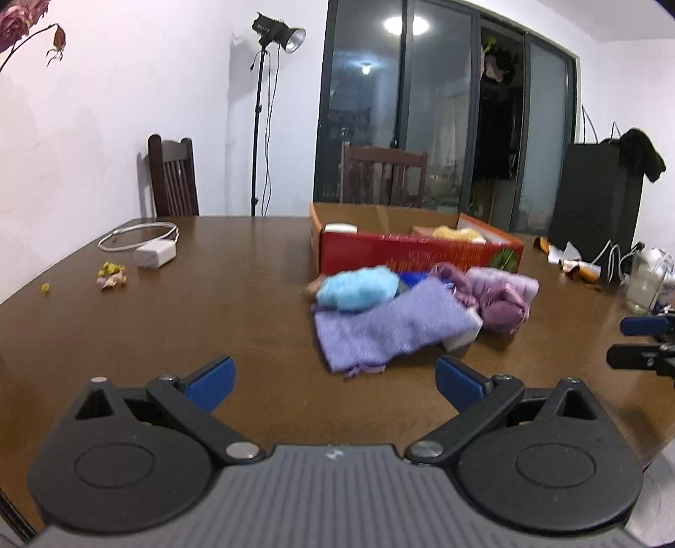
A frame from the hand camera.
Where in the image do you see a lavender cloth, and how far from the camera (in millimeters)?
column 389, row 329, 270 mm
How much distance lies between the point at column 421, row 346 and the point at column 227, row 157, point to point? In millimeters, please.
1959 mm
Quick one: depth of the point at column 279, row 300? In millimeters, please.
363 mm
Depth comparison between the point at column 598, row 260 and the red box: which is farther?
The point at column 598, row 260
